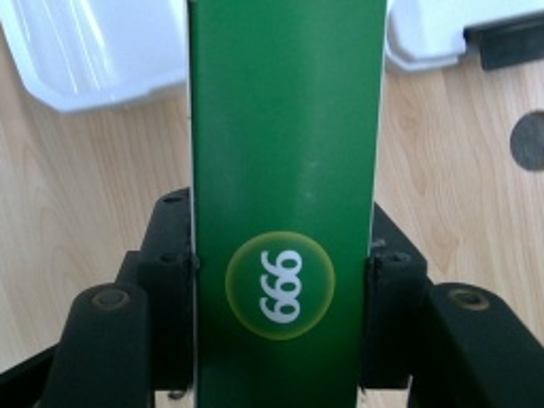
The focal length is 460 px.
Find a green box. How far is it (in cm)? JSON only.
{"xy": [285, 9], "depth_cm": 6.8}
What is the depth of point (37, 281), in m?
0.34
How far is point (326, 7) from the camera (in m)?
0.07
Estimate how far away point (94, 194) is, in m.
0.34
